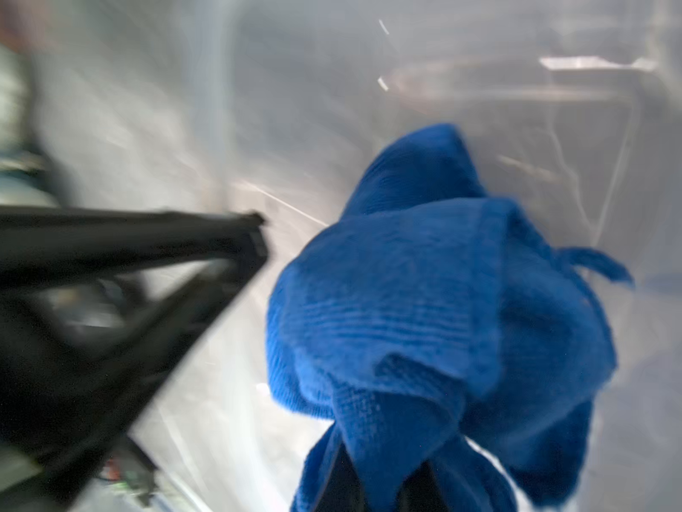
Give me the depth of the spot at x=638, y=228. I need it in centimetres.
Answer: Roughly 9.1 centimetres.
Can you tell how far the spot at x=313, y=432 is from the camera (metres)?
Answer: It's roughly 0.204 metres from the lens.
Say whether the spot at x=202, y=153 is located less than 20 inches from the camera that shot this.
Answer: yes
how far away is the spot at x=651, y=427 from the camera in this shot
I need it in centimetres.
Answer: Its depth is about 10.2 centimetres.
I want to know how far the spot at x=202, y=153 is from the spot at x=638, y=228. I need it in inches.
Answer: Approximately 9.0 inches.
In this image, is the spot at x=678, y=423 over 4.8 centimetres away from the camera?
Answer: yes
